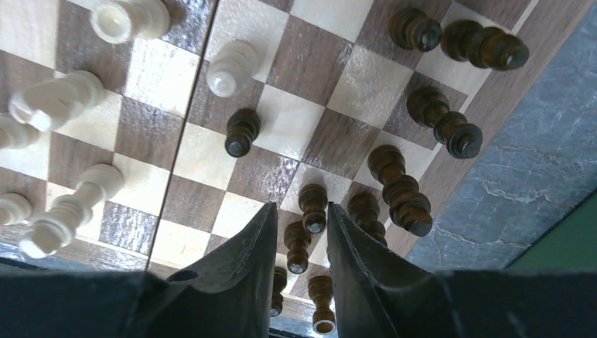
1. Distance of point (321, 71) from camera < 0.3 m?
Yes
2. depth from camera for point (90, 46)
Tell me briefly.
The scene depth at point (90, 46) is 0.143 m.
3. Depth reading at point (128, 114)? Use a full sentence.
In this image, the depth of point (128, 114) is roughly 0.157 m.
4. Estimate the distance between the camera and point (279, 117). Tell me briefly.
In camera coordinates, point (279, 117) has a depth of 0.158 m.
5. Can you see whether point (278, 249) or point (414, 2) is farther from the camera? Use a full sentence.
Comparing point (278, 249) with point (414, 2), the object at greater depth is point (278, 249).
